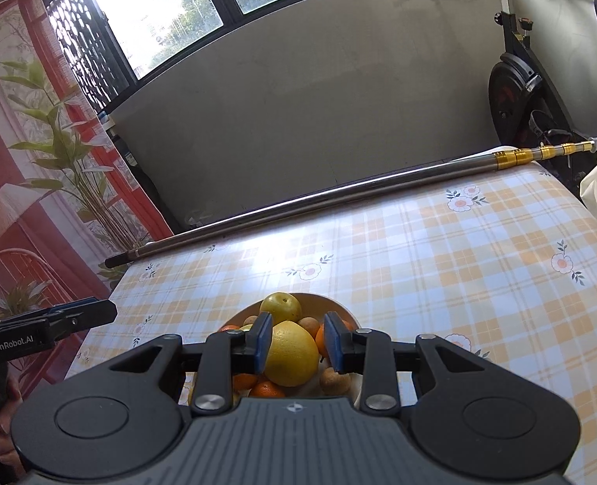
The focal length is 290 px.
Find the depth of the point at (x=216, y=253). Use a full sentence. The depth of the point at (x=216, y=253) is 53.5 cm.
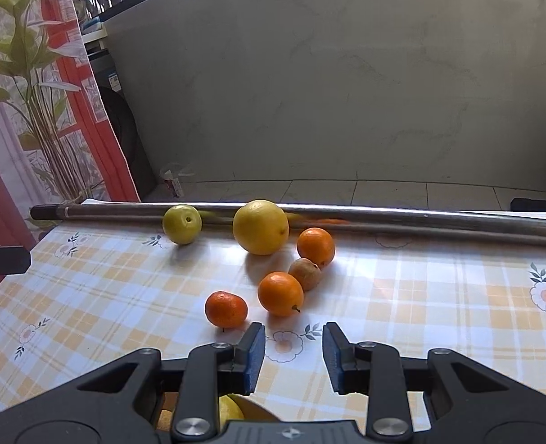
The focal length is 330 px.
Find the depth of the point at (x=285, y=37). Use a full sentence. The depth of the point at (x=285, y=37) is 115.5 cm.
